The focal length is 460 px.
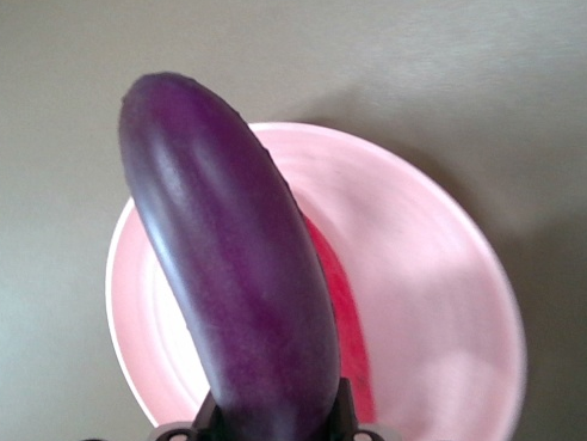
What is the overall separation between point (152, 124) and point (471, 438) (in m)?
0.178

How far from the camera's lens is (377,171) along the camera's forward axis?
0.176 meters

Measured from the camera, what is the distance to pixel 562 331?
183 millimetres

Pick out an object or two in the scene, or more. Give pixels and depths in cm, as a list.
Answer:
- red chili (348,337): 19.4 cm
- plate (438,283): 18.5 cm
- eggplant (235,283): 11.7 cm

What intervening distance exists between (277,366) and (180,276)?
0.035 m

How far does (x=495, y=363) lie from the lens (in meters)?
0.178

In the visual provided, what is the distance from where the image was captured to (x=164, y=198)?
0.371ft

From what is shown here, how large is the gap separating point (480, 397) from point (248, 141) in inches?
5.71

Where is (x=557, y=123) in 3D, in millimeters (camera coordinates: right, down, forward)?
(98, -36, 167)

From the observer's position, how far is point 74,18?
233mm

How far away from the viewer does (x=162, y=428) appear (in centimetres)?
12.3

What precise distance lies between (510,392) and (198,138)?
0.501 feet

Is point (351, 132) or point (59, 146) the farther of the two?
point (59, 146)

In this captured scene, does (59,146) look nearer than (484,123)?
No

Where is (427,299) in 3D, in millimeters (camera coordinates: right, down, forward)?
(56, 33, 190)

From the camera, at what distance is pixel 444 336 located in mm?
191

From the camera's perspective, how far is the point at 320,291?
0.421ft

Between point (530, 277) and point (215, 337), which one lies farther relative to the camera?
point (530, 277)
